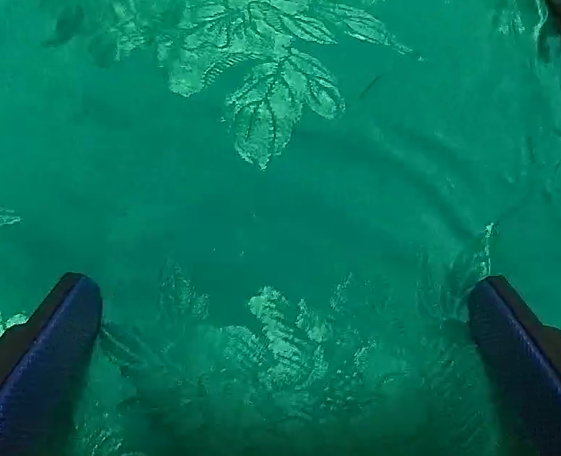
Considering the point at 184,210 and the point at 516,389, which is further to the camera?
the point at 184,210

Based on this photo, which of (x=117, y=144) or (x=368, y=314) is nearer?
(x=368, y=314)

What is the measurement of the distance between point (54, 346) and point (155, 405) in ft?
0.079

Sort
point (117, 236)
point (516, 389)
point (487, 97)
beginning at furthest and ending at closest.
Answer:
point (487, 97) → point (117, 236) → point (516, 389)

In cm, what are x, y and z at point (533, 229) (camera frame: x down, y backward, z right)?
(0.3, -10.3, 6.6)

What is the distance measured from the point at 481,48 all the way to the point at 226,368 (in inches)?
5.11

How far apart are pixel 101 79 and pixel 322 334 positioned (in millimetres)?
101

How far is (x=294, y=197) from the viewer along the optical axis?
0.356 feet

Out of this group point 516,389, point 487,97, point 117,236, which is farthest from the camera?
point 487,97

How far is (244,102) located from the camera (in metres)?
0.122

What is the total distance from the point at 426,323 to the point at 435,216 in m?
0.027

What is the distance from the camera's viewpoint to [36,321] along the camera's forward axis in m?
0.081

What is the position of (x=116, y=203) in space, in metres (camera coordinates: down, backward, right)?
(-0.005, -0.107, -0.041)

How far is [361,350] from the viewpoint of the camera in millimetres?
92

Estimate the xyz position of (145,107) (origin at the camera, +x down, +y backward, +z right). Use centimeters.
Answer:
(-3.4, -12.1, -4.0)

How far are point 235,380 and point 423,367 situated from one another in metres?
0.040

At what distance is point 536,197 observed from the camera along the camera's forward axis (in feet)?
0.352

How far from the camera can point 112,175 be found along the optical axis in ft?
0.363

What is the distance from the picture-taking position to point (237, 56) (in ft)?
0.430

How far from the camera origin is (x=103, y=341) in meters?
0.092

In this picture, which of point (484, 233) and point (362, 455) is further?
point (484, 233)

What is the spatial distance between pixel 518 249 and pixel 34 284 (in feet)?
0.394

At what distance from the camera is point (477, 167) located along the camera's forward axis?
112 mm
